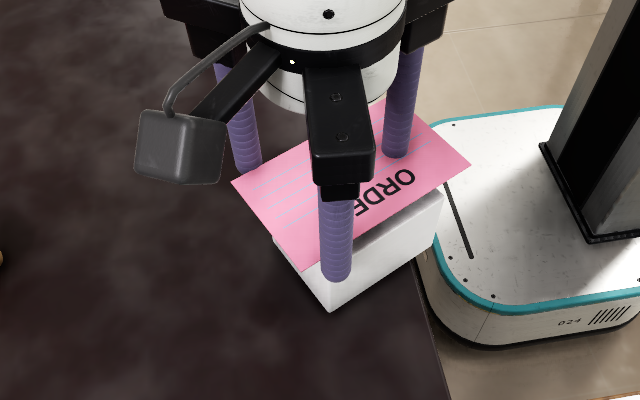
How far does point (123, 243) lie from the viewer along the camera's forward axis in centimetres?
41.3

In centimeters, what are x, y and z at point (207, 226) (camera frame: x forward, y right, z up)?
(42.0, -8.2, -1.9)

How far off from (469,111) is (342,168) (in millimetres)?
1589

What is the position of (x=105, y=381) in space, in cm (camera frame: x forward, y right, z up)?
(35.5, -13.2, -11.2)

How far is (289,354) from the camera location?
363 mm

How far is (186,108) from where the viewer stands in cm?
48.9

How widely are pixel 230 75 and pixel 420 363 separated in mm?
225

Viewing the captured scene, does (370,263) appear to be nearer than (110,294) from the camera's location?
Yes

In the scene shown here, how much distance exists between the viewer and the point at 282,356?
0.36 m

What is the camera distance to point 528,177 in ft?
4.08

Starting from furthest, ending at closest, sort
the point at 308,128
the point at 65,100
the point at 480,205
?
the point at 480,205 → the point at 65,100 → the point at 308,128

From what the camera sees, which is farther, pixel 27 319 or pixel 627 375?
pixel 627 375

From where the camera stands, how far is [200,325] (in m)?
0.38

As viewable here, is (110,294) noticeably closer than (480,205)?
Yes

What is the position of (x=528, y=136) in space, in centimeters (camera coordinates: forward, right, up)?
(131.0, 47.3, 14.4)

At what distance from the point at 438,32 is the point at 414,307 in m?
0.18

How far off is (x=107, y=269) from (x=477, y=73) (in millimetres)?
1607

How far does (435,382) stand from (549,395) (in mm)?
1020

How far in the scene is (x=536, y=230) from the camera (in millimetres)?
1165

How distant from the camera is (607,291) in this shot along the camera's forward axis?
108.6cm

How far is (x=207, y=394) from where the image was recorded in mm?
350

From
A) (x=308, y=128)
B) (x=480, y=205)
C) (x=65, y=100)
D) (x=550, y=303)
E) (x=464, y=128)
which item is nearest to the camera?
(x=308, y=128)

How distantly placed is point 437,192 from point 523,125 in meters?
1.06
